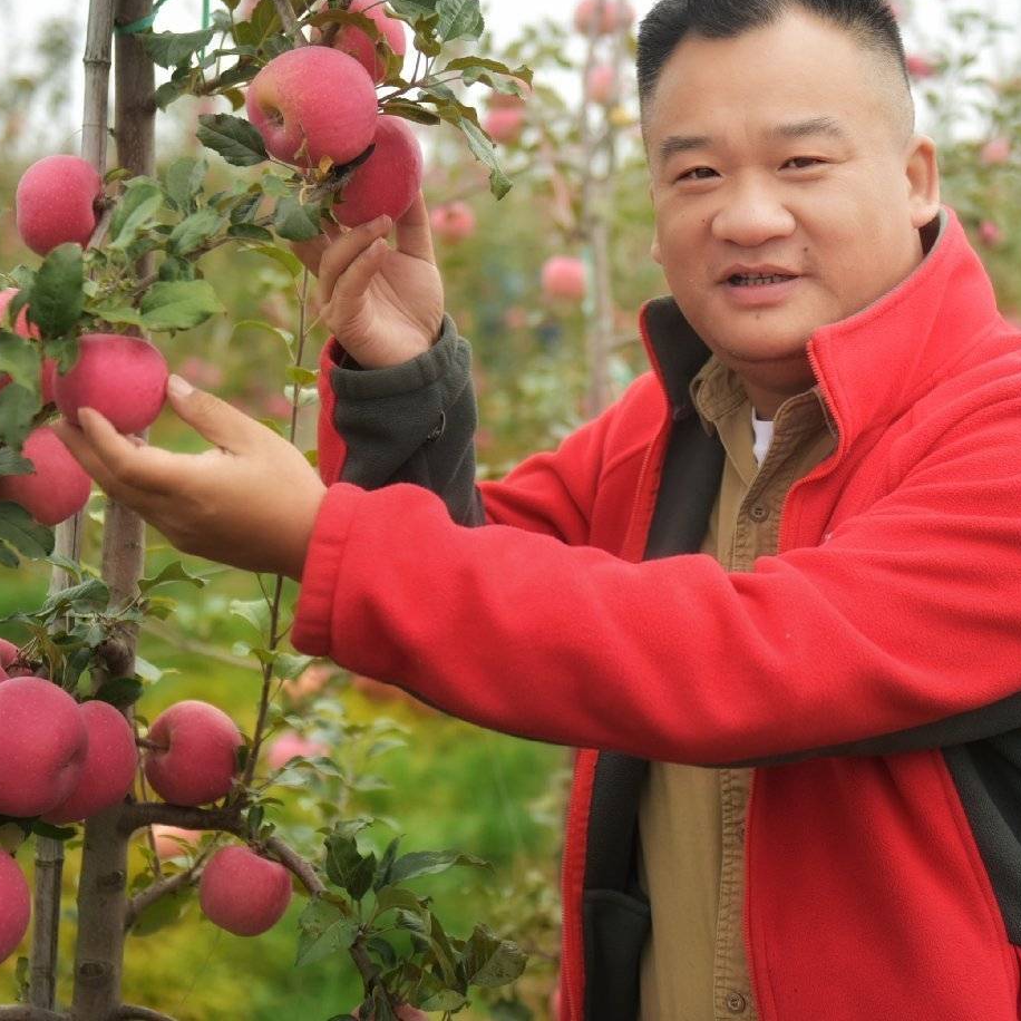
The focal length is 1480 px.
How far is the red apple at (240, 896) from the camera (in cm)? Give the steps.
Opposite edges: (198, 891), (293, 891)
Physical size ≈ 8.3 cm
Apparent size = 293 - 198 = 95 px
Distance from the camera = focal length × physical size / apparent size = 1480 × 8.3 / 95 = 129.3 cm
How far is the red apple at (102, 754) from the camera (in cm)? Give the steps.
Opposite edges: (103, 701), (66, 823)
Physical size ≈ 9.6 cm
Apparent size = √((103 - 66)² + (823 - 701)²) = 127 px
Distance from the camera = focal length × physical size / apparent size = 1480 × 9.6 / 127 = 111.9 cm
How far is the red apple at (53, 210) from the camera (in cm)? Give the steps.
Opposite edges: (49, 155), (49, 252)
Physical size ≈ 7.0 cm
Apparent size = 252 - 155 = 97 px
Distance from the camera = focal length × physical size / apparent size = 1480 × 7.0 / 97 = 106.8 cm
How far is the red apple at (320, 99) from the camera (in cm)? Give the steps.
Opposite edges: (245, 107), (378, 107)
Physical size ≈ 9.1 cm
Apparent size = 378 - 245 = 133 px
Distance from the camera = focal length × physical size / apparent size = 1480 × 9.1 / 133 = 101.3 cm
